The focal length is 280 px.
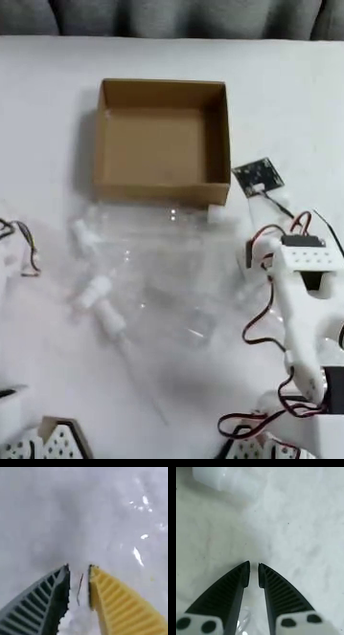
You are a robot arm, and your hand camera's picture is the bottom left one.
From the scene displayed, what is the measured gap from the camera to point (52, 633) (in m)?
0.102

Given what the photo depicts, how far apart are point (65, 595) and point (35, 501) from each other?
44 mm

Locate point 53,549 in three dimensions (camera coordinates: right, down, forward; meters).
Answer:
(-0.014, -0.001, 0.133)

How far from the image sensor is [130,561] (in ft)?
0.451

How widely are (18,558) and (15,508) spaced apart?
2.4cm

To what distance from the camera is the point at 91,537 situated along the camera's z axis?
133 millimetres

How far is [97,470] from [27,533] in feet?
0.142

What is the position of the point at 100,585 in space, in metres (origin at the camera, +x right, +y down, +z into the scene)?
(0.007, 0.014, 0.117)

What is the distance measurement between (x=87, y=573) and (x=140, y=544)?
0.096 ft

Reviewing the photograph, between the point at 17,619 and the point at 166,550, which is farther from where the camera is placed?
the point at 166,550

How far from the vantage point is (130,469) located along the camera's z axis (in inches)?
5.04

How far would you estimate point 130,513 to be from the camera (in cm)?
13.2

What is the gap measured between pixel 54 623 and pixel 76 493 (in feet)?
0.192

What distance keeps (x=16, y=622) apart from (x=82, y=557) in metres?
0.048

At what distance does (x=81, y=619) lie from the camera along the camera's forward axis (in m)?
0.141

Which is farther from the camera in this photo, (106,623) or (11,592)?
(11,592)

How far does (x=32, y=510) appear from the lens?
0.128m

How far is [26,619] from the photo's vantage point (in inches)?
3.85

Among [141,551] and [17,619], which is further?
[141,551]

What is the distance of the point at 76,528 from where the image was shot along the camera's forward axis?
132 millimetres

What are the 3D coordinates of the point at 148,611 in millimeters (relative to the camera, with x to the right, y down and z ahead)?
(23, 22, 103)
